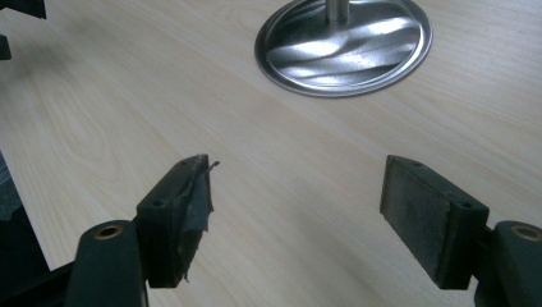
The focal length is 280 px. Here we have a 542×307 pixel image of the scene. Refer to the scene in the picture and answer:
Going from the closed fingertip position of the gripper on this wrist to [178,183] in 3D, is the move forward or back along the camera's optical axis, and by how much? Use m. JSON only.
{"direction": "back", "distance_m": 0.035}

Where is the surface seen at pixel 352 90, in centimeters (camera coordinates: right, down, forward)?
(6.0, -4.6, 20.4)

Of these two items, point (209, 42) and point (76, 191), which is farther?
point (209, 42)

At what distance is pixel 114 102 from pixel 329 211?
0.216m

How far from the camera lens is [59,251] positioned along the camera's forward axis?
0.184m

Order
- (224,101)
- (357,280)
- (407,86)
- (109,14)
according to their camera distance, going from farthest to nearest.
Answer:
(109,14), (224,101), (407,86), (357,280)

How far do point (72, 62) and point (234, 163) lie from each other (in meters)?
0.249

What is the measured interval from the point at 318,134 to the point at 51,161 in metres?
0.221

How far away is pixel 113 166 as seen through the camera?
214 millimetres

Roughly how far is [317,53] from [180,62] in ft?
0.430

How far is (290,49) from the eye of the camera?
0.778ft

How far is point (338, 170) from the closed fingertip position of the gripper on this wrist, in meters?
0.072

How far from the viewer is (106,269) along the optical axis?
5.3 cm

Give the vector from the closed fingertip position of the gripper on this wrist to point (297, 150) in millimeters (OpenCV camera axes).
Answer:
(9, -9, 78)

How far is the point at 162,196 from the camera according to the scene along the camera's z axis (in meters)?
0.071

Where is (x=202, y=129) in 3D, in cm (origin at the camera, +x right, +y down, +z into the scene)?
(-5.3, -1.8, 21.6)

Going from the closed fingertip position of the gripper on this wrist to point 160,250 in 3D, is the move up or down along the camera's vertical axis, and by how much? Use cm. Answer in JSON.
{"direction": "down", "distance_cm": 1.7}

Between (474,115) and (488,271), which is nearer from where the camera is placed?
(488,271)

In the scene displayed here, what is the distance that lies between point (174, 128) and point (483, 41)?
247mm

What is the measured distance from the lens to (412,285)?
136 millimetres

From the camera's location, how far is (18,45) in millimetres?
350

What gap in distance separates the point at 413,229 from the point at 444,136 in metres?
0.118

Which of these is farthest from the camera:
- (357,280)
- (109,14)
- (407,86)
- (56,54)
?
(109,14)

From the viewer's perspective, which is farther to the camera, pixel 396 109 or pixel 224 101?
pixel 224 101

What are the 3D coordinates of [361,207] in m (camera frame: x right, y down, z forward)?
(0.053, 0.032, 0.161)

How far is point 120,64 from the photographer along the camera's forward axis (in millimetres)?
284

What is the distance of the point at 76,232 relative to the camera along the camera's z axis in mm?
190
